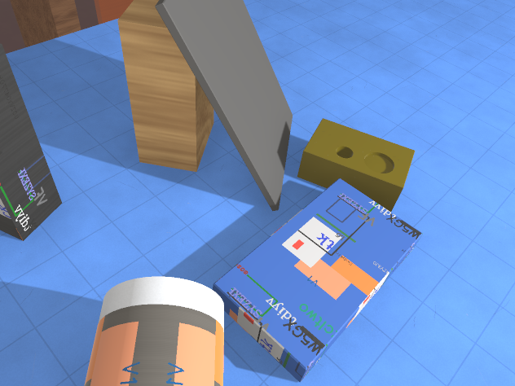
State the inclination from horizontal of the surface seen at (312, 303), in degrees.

0

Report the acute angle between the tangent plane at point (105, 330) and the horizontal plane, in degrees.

48

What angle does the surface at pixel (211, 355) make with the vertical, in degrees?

35

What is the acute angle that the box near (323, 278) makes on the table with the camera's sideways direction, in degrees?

47

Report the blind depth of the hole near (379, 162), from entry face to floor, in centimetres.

0.3

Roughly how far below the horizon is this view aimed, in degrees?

48

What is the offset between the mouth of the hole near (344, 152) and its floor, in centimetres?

0.9

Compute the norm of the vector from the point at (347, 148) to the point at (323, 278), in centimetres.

12.1

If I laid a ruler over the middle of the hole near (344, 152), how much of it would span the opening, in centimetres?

1.4

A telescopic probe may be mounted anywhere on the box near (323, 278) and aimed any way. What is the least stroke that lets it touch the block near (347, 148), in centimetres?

0.5

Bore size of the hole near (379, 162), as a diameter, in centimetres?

2.4

